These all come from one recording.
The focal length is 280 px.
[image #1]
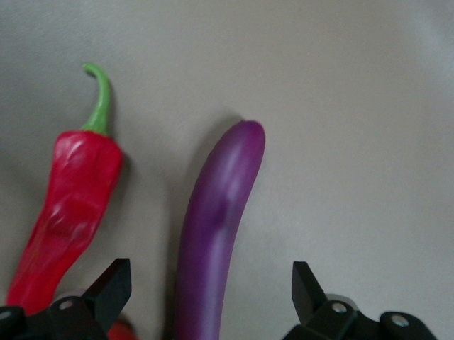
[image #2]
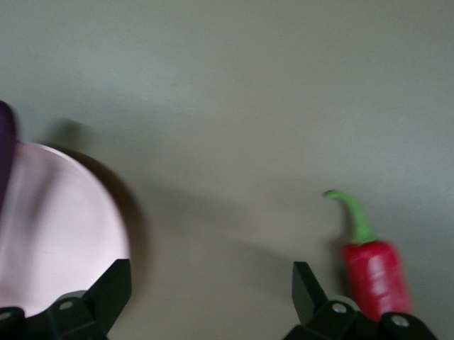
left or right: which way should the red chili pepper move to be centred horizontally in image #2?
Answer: left
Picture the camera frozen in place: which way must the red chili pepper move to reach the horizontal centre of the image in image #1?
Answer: right
